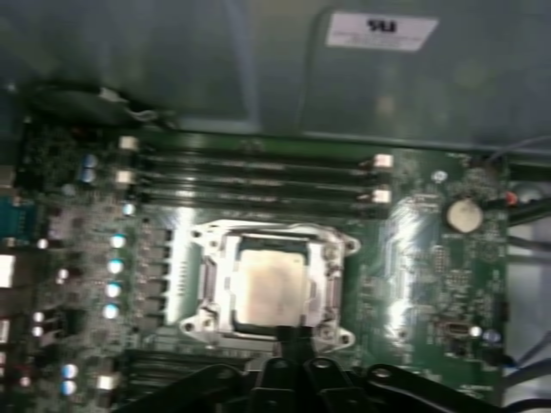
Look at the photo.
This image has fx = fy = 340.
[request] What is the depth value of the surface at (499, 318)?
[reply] About 0.201 m
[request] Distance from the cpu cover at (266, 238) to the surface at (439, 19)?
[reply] About 0.140 m
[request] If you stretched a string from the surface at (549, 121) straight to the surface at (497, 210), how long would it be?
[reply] About 0.064 m
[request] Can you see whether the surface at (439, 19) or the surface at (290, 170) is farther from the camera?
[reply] The surface at (290, 170)
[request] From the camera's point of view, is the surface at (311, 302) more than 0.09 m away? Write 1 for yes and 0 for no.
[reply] 1
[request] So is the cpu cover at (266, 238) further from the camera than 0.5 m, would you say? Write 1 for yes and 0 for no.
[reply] 0
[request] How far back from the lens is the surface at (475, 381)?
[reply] About 0.201 m
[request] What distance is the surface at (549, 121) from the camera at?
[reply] About 0.158 m
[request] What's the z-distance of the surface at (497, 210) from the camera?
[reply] About 0.207 m
